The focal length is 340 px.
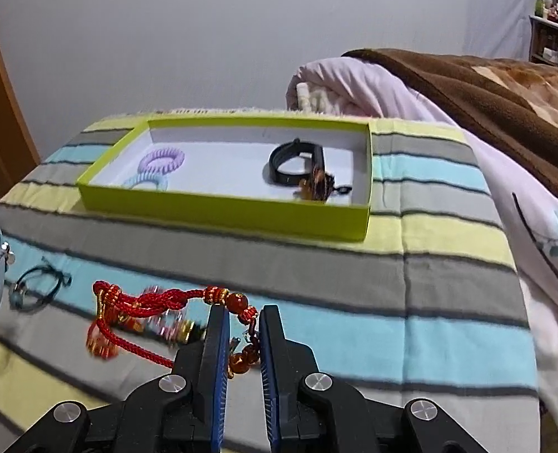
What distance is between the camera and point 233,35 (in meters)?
1.184

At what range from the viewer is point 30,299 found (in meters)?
0.229

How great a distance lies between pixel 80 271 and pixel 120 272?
0.041 metres

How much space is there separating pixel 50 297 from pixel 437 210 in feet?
1.110

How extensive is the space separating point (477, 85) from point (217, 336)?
28.30 inches

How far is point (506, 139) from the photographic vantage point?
1.605 ft

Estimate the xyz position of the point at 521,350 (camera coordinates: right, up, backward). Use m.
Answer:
(0.165, -0.080, -0.175)

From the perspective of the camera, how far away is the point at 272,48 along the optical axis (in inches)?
49.70

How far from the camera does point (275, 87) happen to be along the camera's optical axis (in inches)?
54.08

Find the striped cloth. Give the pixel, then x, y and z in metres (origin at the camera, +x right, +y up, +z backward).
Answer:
(437, 335), at (0.102, -0.068, -0.194)

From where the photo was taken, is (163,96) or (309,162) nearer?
(309,162)

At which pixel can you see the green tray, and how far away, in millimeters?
(226,213), 275 millimeters

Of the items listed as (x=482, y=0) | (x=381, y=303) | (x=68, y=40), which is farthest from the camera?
(x=482, y=0)

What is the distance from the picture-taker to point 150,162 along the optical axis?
0.380 metres

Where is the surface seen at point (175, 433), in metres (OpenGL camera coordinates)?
(-0.020, -0.043, -0.060)

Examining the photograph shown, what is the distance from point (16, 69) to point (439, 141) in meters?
1.459

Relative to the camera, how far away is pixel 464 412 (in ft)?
0.503

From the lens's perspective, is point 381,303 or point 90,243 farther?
point 90,243

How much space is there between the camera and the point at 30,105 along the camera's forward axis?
1.073m
